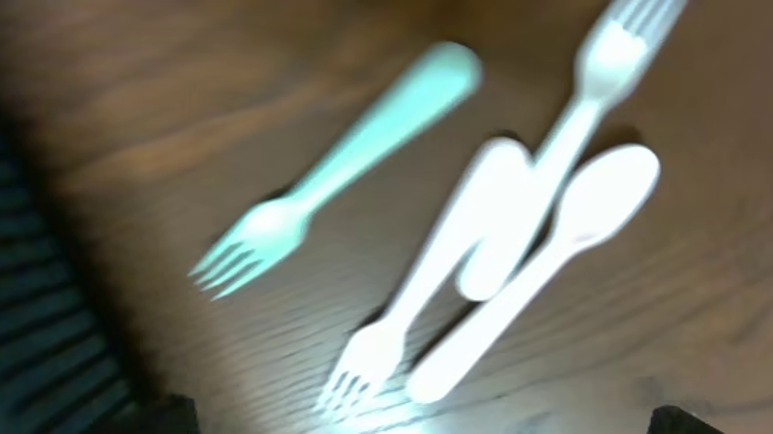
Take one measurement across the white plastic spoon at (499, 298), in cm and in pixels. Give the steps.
Real size ≈ 16.5 cm
Endpoints: (408, 390), (648, 150)
Size in the image = √((648 - 408)² + (390 - 150)²) = 339 px
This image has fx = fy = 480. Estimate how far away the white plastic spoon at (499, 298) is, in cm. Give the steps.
Depth = focal length · real size / size in the image = 480 · 16.5 / 339 = 23.4 cm
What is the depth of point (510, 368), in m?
0.245
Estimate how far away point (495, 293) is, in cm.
23.7
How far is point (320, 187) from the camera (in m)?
0.226
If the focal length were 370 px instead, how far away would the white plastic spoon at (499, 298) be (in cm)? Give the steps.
Depth = focal length · real size / size in the image = 370 · 16.5 / 339 = 18.0 cm
